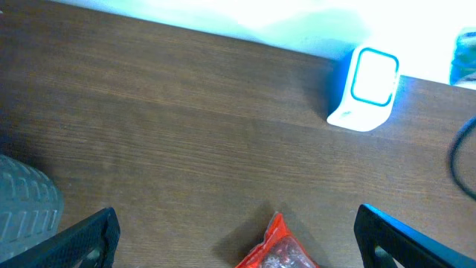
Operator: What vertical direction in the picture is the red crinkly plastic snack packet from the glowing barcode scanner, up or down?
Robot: down
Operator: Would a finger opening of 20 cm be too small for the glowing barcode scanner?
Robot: No
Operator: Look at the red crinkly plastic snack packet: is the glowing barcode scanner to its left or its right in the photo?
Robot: right
